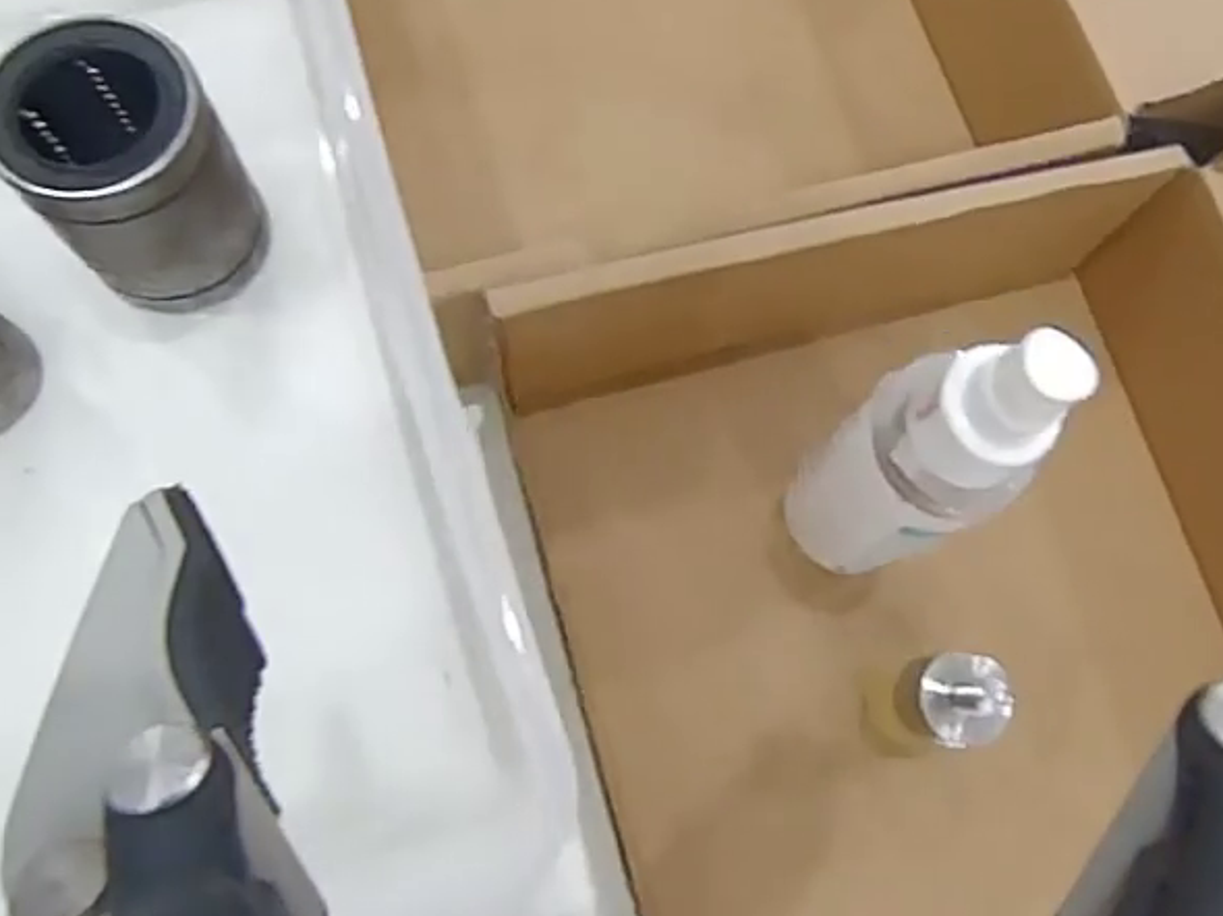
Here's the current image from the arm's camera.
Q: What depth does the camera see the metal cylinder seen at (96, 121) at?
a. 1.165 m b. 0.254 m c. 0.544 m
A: b. 0.254 m
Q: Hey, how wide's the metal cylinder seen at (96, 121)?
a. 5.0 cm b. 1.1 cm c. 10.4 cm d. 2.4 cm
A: a. 5.0 cm
